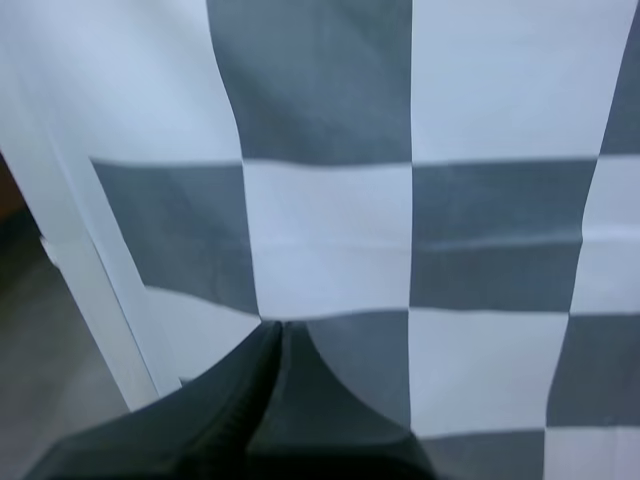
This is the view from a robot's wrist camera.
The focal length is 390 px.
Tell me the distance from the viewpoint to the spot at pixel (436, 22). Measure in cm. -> Roughly 29.6 cm
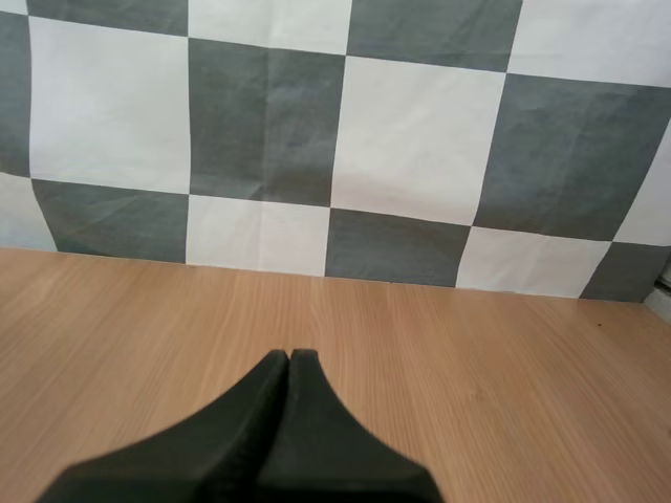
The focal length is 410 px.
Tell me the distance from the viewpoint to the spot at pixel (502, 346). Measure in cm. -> Roughly 40.0 cm
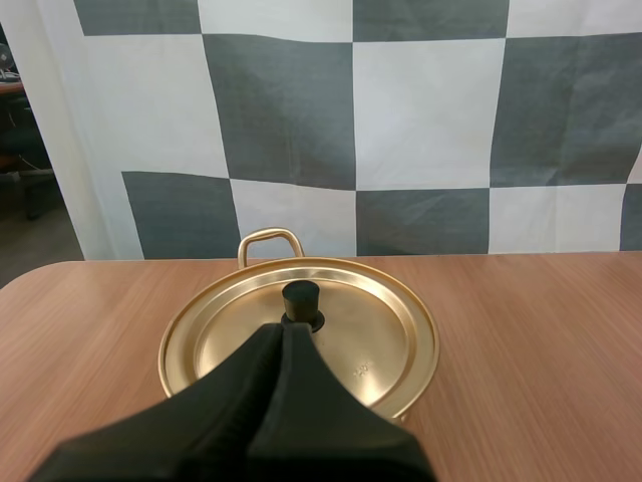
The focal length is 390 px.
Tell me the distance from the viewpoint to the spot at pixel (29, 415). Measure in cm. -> Roughly 28.1 cm
